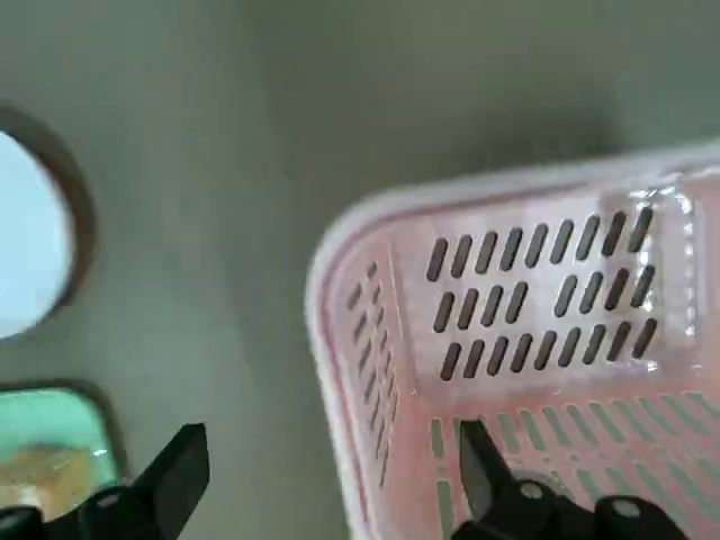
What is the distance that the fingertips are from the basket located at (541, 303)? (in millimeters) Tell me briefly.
That's about 227 millimeters.

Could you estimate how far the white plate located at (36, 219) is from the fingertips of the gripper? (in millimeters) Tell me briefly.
Around 332 millimeters to the white plate located at (36, 219).

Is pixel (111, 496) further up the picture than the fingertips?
No.

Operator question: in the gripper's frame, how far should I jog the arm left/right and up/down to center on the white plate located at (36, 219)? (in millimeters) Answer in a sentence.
Move the gripper 254 millimeters to the left and 74 millimeters up.

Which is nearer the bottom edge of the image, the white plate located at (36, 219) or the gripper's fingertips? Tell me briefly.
The gripper's fingertips are closer to the bottom edge than the white plate located at (36, 219).

